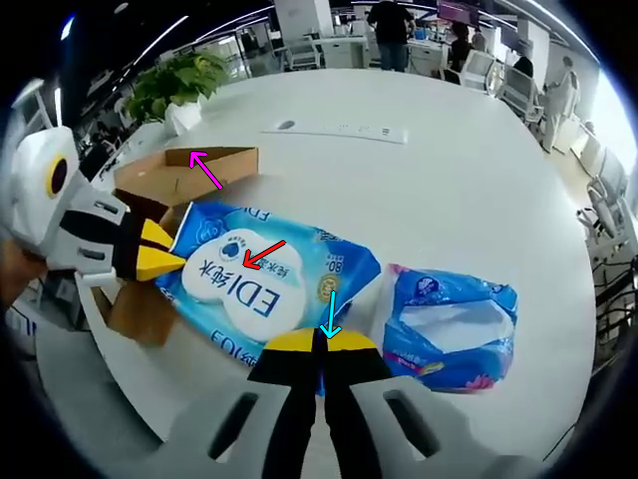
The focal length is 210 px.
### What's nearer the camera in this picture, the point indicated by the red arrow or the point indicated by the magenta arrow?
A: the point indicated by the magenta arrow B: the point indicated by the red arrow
B

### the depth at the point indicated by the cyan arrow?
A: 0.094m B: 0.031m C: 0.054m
A

